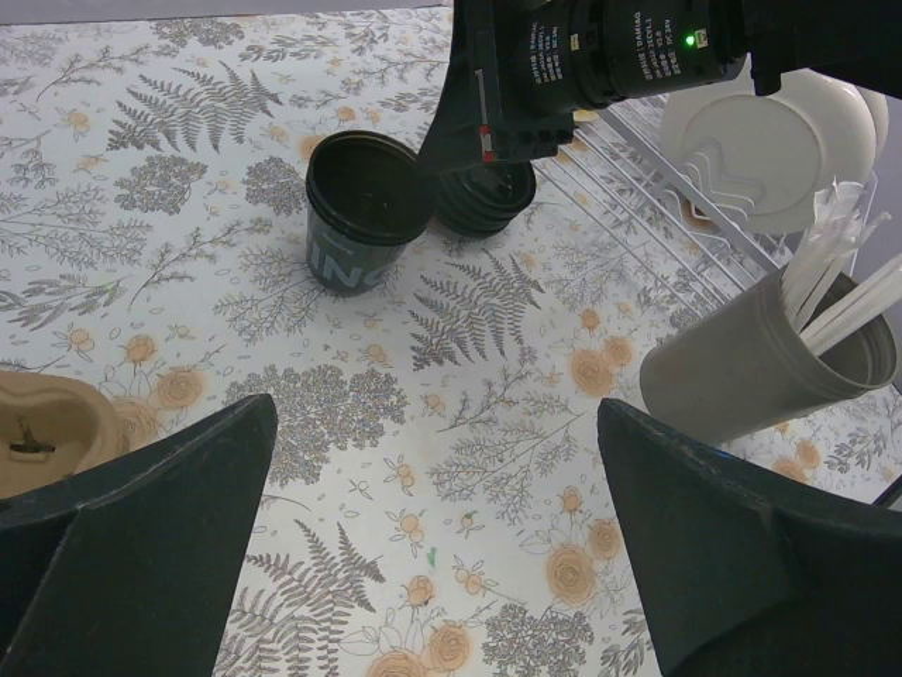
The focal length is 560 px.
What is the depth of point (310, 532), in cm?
36.3
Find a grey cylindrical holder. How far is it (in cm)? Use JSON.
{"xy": [737, 374], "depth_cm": 41.4}
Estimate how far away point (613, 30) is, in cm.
25.1
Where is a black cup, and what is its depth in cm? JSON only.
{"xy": [371, 200], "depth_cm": 41.0}
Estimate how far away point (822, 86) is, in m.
0.46
